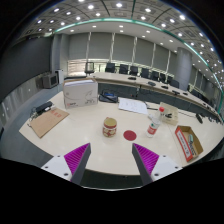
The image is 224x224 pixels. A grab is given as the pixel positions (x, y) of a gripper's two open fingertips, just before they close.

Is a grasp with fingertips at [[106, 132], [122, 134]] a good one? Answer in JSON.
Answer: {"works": false, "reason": "misses"}

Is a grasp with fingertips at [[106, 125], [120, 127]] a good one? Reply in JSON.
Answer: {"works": false, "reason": "finger_hits_object"}

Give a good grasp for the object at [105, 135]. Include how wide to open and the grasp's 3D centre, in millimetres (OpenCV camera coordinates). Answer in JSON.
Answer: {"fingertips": [[102, 126], [117, 128]], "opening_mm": 90, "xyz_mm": [-17, 99, 530]}

